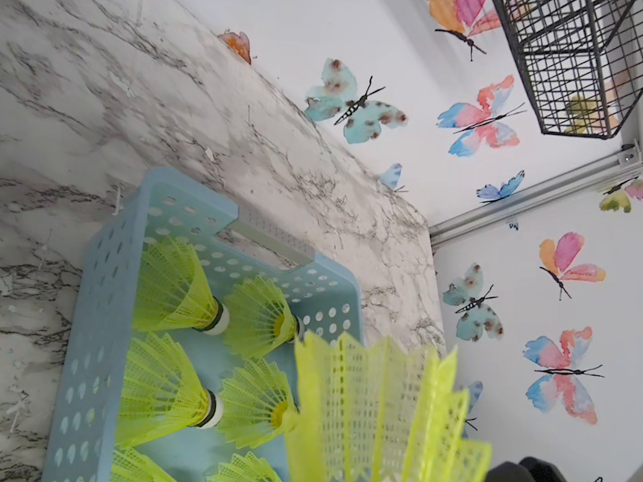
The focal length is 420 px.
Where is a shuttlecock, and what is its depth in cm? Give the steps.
Position in the image: (175, 301)
Endpoints: (180, 328), (184, 241)
Size in pixels = sqrt((184 - 180)**2 + (328 - 241)**2) = 87 px
Actual size ~ 5.5 cm
Depth = focal length * actual size / size in pixels = 420 * 5.5 / 87 = 26.6 cm
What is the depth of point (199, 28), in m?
0.428
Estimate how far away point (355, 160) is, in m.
0.658
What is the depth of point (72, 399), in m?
0.226
